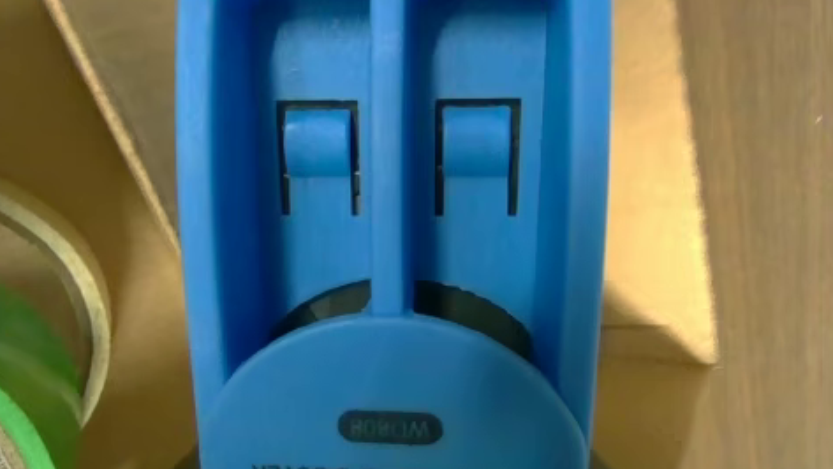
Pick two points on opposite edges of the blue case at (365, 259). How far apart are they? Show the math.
Physical size ≈ 5.0 cm
Endpoints: (184, 259), (601, 259)
Size in the image = 601 − 184 = 417 px
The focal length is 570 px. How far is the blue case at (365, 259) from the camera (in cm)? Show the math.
Depth = focal length × physical size ÷ size in the image = 570 × 5.0 ÷ 417 = 6.8 cm
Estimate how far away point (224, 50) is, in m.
0.07
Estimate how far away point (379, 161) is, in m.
0.07
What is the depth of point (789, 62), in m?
0.29
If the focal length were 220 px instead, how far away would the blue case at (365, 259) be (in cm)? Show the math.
Depth = focal length × physical size ÷ size in the image = 220 × 5.0 ÷ 417 = 2.6 cm
